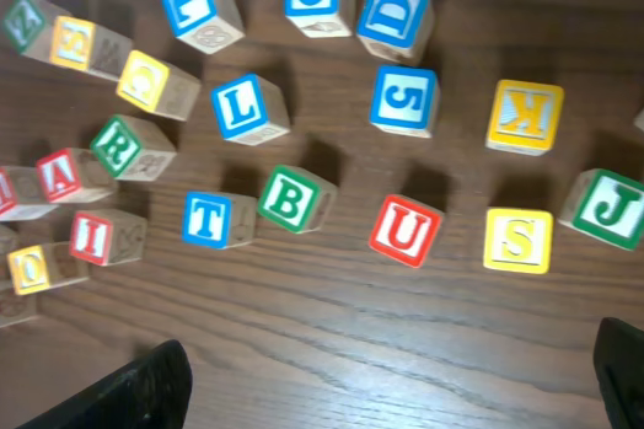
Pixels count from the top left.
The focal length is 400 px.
If someone dragged the green cube at pixel x=611, y=203 to the yellow cube at pixel x=27, y=258, would that drag bring the object closer to the camera or farther from it?
farther
Going by the photo, to move the yellow cube at pixel x=27, y=258 to where the green cube at pixel x=611, y=203 is, would you go right or left?
right
Quick check: is the yellow-topped end cube at pixel x=519, y=239 left or right of the hand in the frame?
right
